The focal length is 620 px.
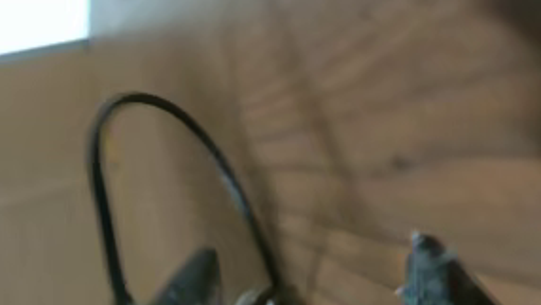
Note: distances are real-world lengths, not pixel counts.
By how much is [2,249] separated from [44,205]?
0.083m

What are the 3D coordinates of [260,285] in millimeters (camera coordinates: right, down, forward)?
(-5, 64, 312)

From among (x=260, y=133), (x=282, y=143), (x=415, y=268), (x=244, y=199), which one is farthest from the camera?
(x=244, y=199)

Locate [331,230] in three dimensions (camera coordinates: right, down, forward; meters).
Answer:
(0.020, 0.025, 0.203)

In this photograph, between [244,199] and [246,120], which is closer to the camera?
[246,120]

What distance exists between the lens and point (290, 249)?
0.252 metres

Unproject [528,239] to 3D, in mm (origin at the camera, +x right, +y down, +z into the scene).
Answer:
(47, 16, 113)

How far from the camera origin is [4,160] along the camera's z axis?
95.9 cm

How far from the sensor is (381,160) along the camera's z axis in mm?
158

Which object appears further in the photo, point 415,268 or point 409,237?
point 409,237

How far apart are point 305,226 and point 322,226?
16 mm

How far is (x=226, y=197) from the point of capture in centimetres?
33.4

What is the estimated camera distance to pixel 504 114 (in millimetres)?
108

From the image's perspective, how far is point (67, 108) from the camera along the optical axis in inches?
38.99

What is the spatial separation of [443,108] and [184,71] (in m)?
0.238

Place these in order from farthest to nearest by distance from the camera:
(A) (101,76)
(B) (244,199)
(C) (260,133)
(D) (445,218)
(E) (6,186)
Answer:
(E) (6,186), (A) (101,76), (B) (244,199), (C) (260,133), (D) (445,218)

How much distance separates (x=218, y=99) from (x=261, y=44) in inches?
3.25

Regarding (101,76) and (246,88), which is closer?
(246,88)

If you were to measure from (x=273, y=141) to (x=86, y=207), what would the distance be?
2.668ft

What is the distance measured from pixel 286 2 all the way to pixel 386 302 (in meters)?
0.093

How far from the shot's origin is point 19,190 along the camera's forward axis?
3.160 ft

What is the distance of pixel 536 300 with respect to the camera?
11.6cm

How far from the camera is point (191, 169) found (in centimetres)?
40.3
